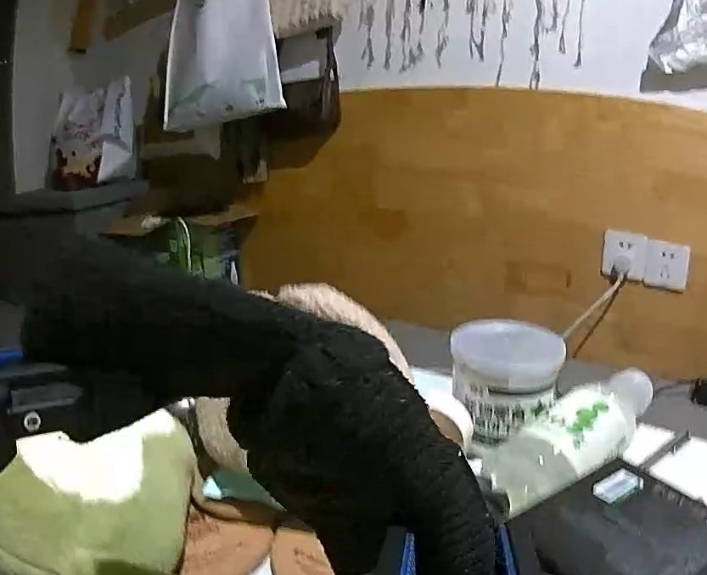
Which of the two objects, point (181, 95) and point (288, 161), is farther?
point (288, 161)

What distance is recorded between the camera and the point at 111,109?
145.7cm

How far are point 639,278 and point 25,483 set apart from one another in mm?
1001

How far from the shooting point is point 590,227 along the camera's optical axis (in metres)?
0.95

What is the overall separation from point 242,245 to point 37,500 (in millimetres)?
1301

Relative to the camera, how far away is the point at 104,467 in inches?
9.57

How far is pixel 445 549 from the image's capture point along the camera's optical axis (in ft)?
0.33

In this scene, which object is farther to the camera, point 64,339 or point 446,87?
point 446,87

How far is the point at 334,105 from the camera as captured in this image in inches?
46.72

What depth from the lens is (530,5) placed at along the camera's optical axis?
918mm

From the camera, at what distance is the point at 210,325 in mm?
122

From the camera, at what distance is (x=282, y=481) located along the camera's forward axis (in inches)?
4.69

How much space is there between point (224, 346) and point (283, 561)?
0.22m

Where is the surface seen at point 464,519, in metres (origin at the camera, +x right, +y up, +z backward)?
(0.023, -0.049, -0.101)

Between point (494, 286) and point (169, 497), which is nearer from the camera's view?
point (169, 497)

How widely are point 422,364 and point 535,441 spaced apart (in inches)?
28.70

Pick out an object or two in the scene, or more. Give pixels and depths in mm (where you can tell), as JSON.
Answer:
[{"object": "basket", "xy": [327, 307]}, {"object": "green plush", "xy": [115, 498], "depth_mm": 233}, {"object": "black knitted cloth", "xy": [361, 431], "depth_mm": 106}]

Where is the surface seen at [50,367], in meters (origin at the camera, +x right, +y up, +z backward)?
(-0.081, -0.016, -0.122)
